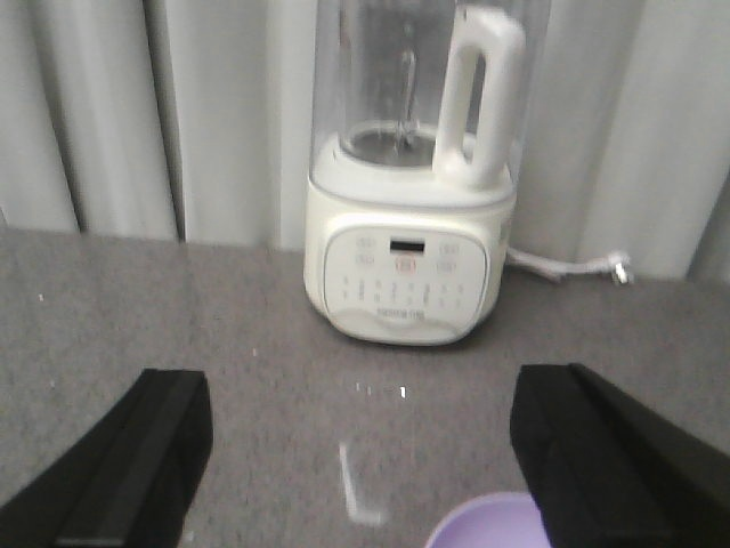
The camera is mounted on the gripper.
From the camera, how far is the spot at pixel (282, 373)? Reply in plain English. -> The distance from the camera to the spot at pixel (282, 373) is 54.0 cm.
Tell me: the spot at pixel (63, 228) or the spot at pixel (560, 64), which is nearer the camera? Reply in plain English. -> Of the spot at pixel (63, 228) and the spot at pixel (560, 64), the camera is closer to the spot at pixel (560, 64).
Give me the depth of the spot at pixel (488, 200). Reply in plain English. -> The depth of the spot at pixel (488, 200) is 49.8 cm.
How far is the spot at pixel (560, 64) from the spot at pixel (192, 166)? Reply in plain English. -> The spot at pixel (192, 166) lies at a distance from the spot at pixel (560, 64) of about 42.9 cm.
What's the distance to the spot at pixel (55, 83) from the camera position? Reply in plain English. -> The estimated depth of the spot at pixel (55, 83) from the camera is 67.0 cm.
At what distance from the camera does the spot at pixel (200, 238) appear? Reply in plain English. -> From the lens, the spot at pixel (200, 238) is about 73.3 cm away.
